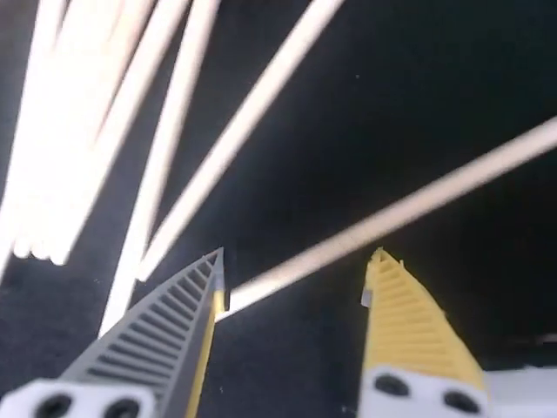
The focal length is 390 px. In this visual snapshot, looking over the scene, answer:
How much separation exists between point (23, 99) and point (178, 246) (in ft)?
0.23

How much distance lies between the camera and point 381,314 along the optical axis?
9.7cm

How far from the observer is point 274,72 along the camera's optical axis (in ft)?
0.38

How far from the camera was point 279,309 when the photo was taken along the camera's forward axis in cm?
14.0

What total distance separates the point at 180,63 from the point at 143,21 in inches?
0.62

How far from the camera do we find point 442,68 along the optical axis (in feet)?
0.36

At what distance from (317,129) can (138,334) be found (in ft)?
0.24

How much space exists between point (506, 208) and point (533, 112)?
0.03 meters

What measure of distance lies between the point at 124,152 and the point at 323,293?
3.21 inches

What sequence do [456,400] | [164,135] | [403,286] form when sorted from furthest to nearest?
[164,135] > [403,286] > [456,400]

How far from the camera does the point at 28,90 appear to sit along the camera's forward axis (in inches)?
5.04

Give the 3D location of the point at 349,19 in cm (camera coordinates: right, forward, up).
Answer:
(2.2, 11.0, 5.1)

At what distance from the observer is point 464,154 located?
116 mm

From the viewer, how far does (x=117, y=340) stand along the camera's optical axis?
88 millimetres

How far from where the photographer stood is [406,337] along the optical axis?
0.09m

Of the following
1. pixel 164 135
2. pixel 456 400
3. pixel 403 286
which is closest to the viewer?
pixel 456 400

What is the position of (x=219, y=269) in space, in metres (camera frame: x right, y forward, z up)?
(-0.015, 0.118, -0.019)

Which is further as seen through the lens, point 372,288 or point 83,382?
point 372,288

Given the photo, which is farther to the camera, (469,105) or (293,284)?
(293,284)

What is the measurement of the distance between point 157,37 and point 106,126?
0.03 meters

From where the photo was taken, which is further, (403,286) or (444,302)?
(444,302)

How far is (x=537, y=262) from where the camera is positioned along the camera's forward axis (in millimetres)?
123

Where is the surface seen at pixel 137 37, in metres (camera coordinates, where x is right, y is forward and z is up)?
(-0.039, 0.119, 0.050)
